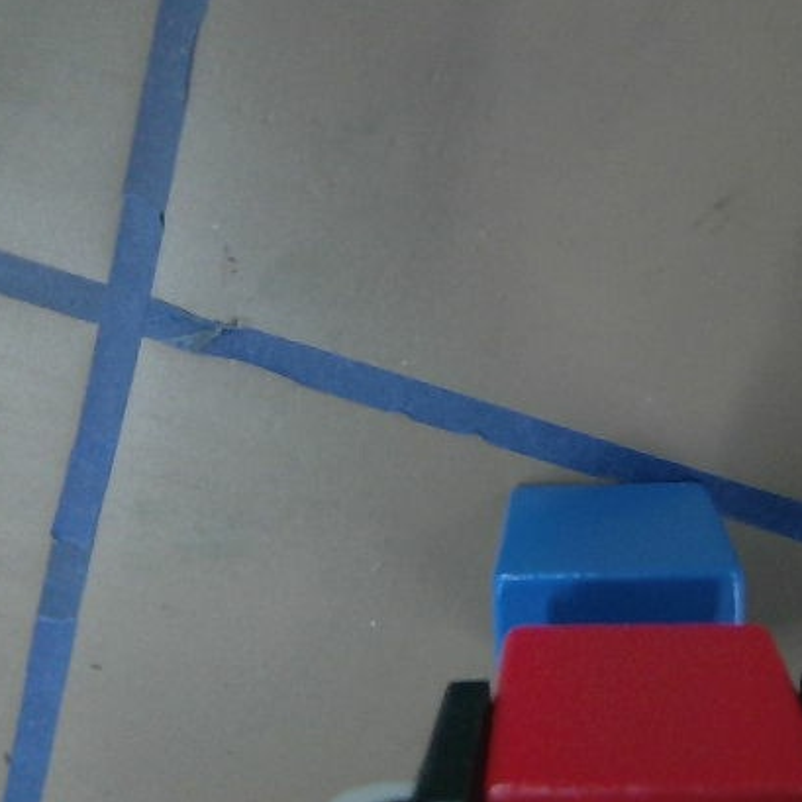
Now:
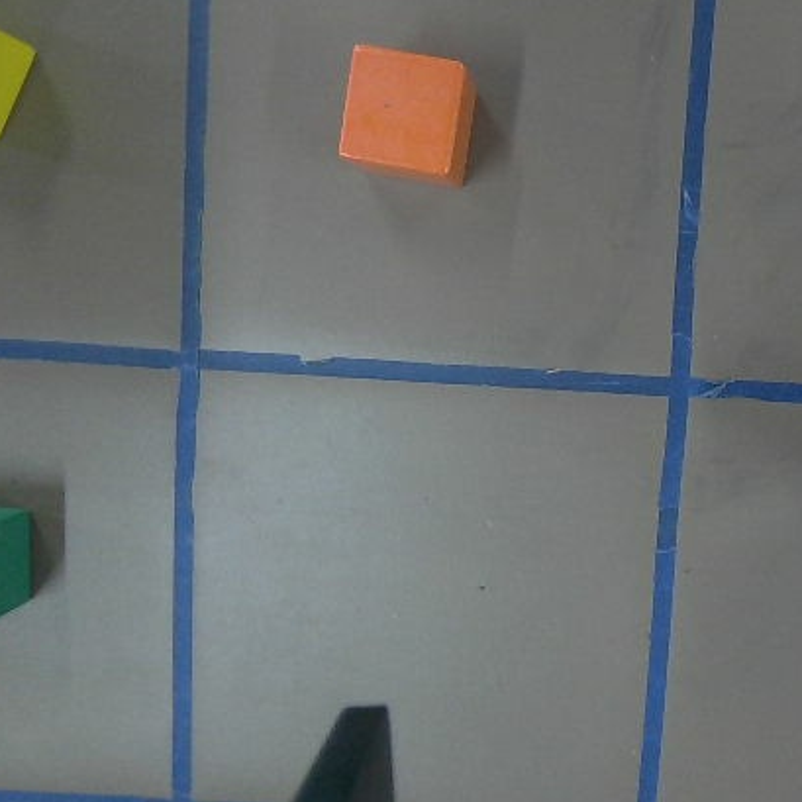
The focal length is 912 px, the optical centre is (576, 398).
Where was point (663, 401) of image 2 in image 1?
[86, 331]
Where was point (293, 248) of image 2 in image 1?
out of view
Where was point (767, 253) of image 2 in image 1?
[361, 70]
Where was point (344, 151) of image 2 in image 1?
out of view
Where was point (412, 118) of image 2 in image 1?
out of view
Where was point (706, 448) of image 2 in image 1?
[165, 448]
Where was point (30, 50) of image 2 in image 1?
out of view
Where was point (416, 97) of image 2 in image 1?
out of view
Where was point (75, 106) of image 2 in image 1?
out of view
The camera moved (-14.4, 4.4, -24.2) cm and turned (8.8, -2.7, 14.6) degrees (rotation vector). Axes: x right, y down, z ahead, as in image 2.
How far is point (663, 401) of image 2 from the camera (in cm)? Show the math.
Match in image 1: (86, 331)
Lens distortion: small
Without the rotation = (86, 331) rotated by (-8.8, 2.7, -14.6) degrees = (151, 589)
Parallax in x = 151 − 663 = -512 px
Pixels from centre = 151 − 576 = -425 px
Depth = (focal length × move right − pixels from centre × move ahead) ÷ parallax = (912 × (-14.4) − (-425) × (-24.2)) ÷ (-512) = (-13132.8 − 10285) ÷ (-512) = -23417.8 ÷ (-512) = 45.7 cm
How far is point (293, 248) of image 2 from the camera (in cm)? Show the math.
Match in image 1: out of view, so can't triangulate
Depth ≈ 44.9 cm
